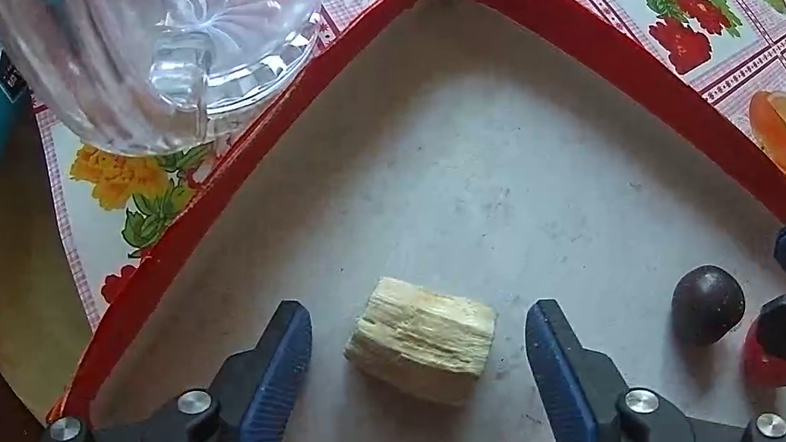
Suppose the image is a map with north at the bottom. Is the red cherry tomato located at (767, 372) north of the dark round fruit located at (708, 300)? yes
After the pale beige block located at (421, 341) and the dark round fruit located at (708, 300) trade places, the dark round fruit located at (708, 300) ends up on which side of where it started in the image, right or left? left
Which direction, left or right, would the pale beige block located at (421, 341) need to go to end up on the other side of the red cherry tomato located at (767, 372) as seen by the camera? right
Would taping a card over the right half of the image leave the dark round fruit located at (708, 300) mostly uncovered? no
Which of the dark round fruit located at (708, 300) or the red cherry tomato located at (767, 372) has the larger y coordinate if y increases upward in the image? the dark round fruit
